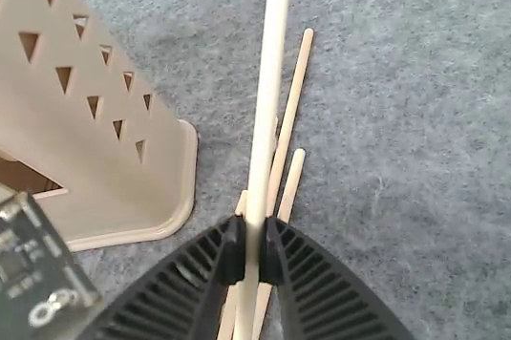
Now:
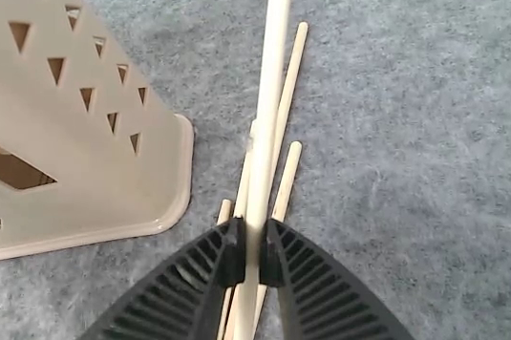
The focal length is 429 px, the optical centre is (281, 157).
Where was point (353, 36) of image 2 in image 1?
[357, 44]
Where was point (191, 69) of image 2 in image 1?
[195, 74]
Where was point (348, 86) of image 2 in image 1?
[351, 93]
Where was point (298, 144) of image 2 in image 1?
[302, 151]
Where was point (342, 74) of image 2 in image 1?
[345, 82]
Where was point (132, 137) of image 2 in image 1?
[137, 143]
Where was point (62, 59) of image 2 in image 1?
[70, 68]
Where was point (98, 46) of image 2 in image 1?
[105, 53]
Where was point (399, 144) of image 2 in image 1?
[401, 152]
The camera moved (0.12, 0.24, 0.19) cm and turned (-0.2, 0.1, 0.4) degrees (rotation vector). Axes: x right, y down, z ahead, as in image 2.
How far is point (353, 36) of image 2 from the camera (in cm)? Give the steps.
In image 1: (357, 44)
Lens distortion: small
With the camera's turn undone = (357, 44) rotated by (0.2, -0.1, -0.4) degrees = (356, 42)
Parallax in y = 42 − 36 = 6 px, too small to triangulate
Estimated depth ≈ 24.7 cm
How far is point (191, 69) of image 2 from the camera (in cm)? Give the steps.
In image 1: (195, 74)
Lens distortion: small
With the camera's turn undone = (195, 74) rotated by (0.2, -0.1, -0.4) degrees = (194, 73)
Parallax in y = 73 − 69 = 4 px, too small to triangulate
Estimated depth ≈ 27.1 cm
